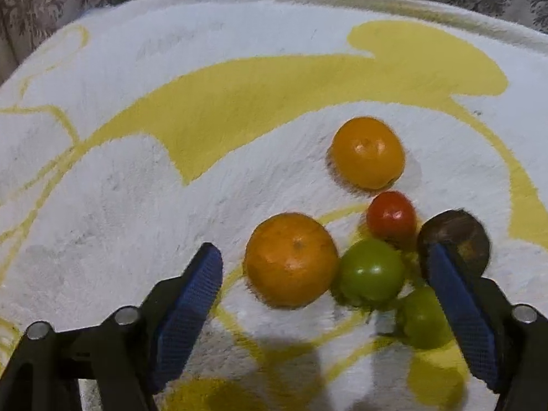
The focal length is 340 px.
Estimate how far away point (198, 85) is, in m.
0.219
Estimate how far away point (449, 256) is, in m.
0.103
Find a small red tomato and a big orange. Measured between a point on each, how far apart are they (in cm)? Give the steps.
Small red tomato: at (391, 214), depth ≈ 15.4 cm
Big orange: at (290, 261), depth ≈ 12.5 cm
Offset across the image ≈ 4.6 cm
Depth offset = 15.4 - 12.5 = 2.9 cm
Straight-line distance = √(offset across the image² + depth offset²) = √(4.6² + 2.9²) = 5.4 cm
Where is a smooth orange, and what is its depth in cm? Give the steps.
Position in the image: (367, 152)
Edges: (341, 127), (394, 180)
Size in pixels = √((394 - 341)² + (180 - 127)²) = 75 px
Actual size ≈ 4.0 cm
Depth = focal length × actual size / size in pixels = 340 × 4.0 / 75 = 18.1 cm
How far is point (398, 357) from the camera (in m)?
0.126
